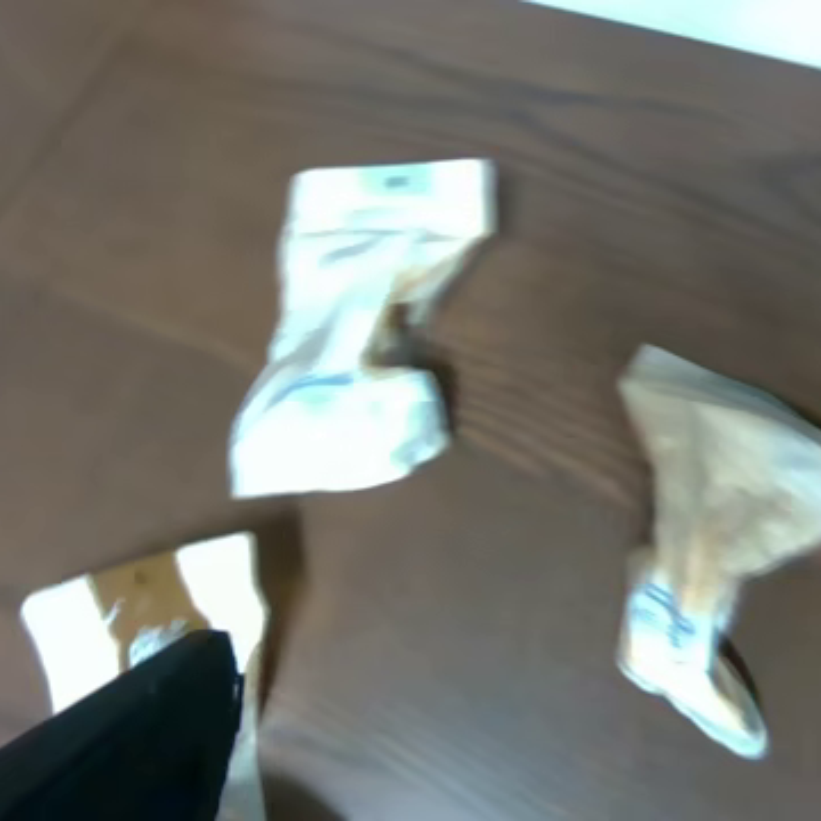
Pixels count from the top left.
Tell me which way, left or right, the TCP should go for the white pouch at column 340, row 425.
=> left
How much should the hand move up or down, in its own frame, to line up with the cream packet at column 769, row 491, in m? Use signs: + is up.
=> -0.138
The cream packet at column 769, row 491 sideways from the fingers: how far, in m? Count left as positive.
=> -0.140
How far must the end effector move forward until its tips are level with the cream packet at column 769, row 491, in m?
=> 0.262
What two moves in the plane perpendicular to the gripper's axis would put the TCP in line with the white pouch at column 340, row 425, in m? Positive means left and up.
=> [0.090, -0.115]
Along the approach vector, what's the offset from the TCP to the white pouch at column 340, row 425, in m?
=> 0.293
